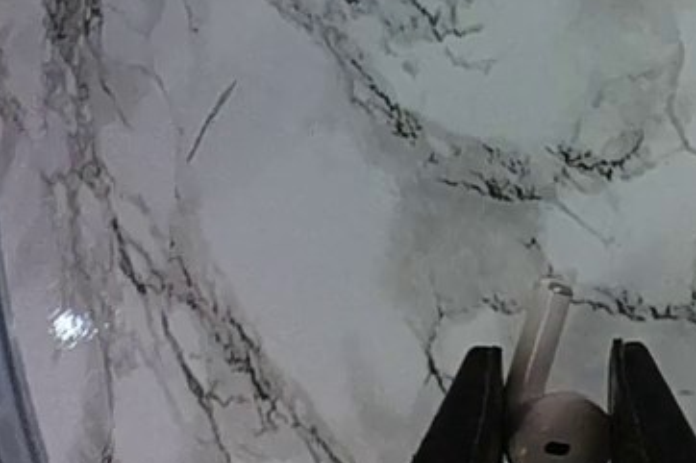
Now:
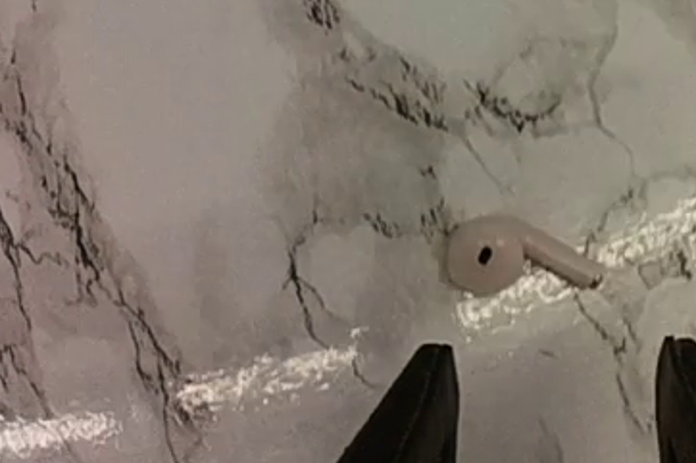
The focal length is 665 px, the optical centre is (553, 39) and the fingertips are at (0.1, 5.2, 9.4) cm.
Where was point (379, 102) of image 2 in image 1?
[473, 192]
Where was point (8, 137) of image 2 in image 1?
[182, 308]
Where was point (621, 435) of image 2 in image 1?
out of view
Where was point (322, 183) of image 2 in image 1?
[439, 280]
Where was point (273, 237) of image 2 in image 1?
[409, 339]
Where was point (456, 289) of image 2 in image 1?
[581, 350]
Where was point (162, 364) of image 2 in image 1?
out of view
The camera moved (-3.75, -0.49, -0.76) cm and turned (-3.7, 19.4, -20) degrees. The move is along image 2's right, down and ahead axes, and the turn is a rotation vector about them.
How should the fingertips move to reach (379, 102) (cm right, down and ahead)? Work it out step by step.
Match in image 1: (473, 192)
Lens distortion: small
Without the rotation = (473, 192) rotated by (3.7, -19.4, 20) degrees = (184, 81)
Disparity in x = 184 - 379 = -195 px
Pixels from centre = 184 - 553 = -369 px
Depth = (focal length * move right - pixels from centre * move ahead) / disparity = (665 * (-3.75) - (-369) * (-0.76)) / (-195) = (-2493.75 - 280.44) / (-195) = -2774.19 / (-195) = 14.2 cm
Right of the camera = (x - centre x) * depth / focal length = (379 - 553) * 14.2 / 665 = -3.7 cm
Down from the camera = (y - centre y) * depth / focal length = (102 - 39) * 14.2 / 665 = 1.3 cm
Offset = (right, down, depth) - fingertips = (-3.7, 1.3, 14.2) - (0.1, 5.2, 9.4) = (-3.8, -3.9, 4.8) cm
Would closing now pinch that exact spot? no
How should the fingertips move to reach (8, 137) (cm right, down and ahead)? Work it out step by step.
Match in image 1: (182, 308)
Lens distortion: too large to triangulate
Depth ~ 12.0 cm
Right of the camera ~ -13.0 cm
Down from the camera ~ 2.3 cm
Offset = (right, down, depth) - fingertips = (-13.0, 2.3, 12.0) - (0.1, 5.2, 9.4) = (-13.1, -2.9, 2.6) cm
Would closing now pinch that exact spot? no
